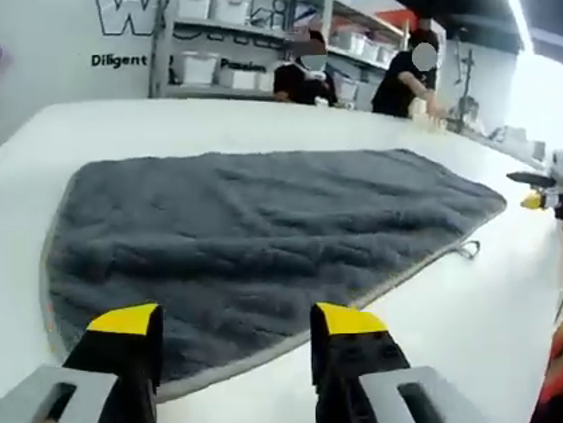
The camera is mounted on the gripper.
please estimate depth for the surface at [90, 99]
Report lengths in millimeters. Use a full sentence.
The estimated depth of the surface at [90, 99] from the camera is 1962 millimetres.
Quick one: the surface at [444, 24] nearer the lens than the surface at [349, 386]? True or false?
false
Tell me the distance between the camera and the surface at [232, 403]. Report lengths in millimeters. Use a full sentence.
The picture puts the surface at [232, 403] at a depth of 113 millimetres.
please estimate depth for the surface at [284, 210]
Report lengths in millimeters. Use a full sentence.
The distance from the camera to the surface at [284, 210] is 286 millimetres.
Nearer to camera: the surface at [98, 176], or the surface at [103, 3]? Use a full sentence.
In the depth comparison of the surface at [98, 176] and the surface at [103, 3], the closer one is the surface at [98, 176].
